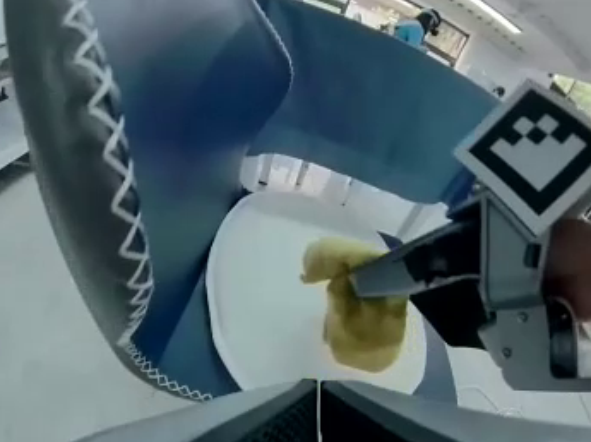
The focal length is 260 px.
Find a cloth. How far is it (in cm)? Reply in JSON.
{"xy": [360, 310], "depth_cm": 20.6}
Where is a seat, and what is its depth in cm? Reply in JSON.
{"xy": [268, 321], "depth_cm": 29.1}
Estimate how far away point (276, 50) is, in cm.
33.8
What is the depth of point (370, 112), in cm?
50.5
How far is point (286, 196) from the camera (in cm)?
48.6
